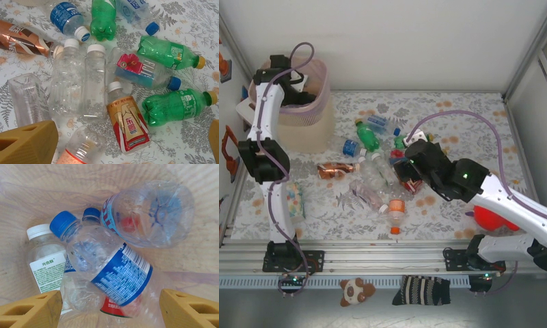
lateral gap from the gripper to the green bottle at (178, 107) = 9 cm to the right
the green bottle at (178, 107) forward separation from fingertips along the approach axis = 18 cm
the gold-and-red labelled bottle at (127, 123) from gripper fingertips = 21 cm
